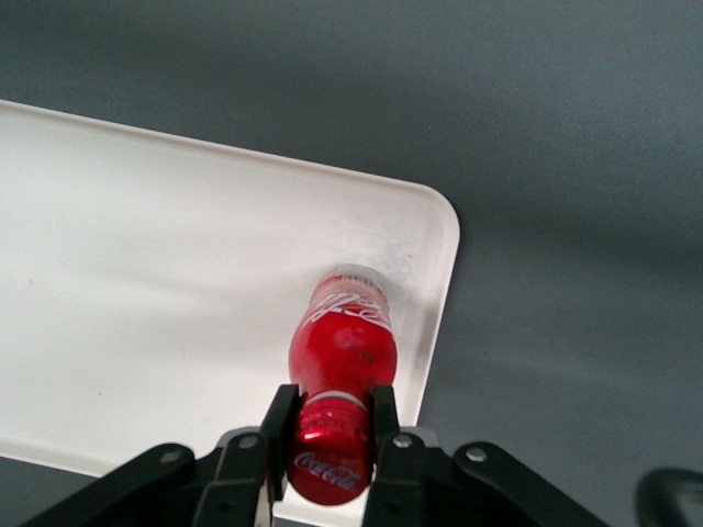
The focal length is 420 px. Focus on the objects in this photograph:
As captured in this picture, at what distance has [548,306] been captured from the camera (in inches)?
12.16

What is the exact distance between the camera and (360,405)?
134 mm

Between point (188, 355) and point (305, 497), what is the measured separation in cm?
23.0

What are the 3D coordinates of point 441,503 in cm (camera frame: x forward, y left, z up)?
(9.7, -1.9, -5.5)

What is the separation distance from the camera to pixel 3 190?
31.4cm

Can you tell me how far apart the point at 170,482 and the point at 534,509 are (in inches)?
3.15

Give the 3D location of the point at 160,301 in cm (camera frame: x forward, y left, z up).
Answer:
(31.8, 14.8, -2.8)

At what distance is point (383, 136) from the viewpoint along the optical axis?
300mm

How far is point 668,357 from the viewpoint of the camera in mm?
310

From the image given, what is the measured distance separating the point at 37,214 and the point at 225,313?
0.524ft

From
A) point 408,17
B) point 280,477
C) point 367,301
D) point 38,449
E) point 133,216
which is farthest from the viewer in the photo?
point 38,449

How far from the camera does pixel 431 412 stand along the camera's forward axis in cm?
32.1

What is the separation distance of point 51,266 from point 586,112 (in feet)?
1.339

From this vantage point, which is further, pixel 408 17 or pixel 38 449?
pixel 38 449

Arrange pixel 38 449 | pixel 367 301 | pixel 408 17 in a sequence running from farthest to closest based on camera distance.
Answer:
pixel 38 449
pixel 408 17
pixel 367 301

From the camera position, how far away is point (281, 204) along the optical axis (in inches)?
12.09

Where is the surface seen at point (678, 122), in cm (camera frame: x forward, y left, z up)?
(29.2, -22.4, 9.9)

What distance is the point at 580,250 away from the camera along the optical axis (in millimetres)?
304

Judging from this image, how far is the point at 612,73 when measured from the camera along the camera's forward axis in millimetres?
290

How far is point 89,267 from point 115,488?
0.904ft

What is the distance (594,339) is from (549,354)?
3.4cm

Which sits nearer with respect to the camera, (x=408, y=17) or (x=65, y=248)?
(x=408, y=17)

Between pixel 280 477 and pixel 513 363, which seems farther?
pixel 513 363
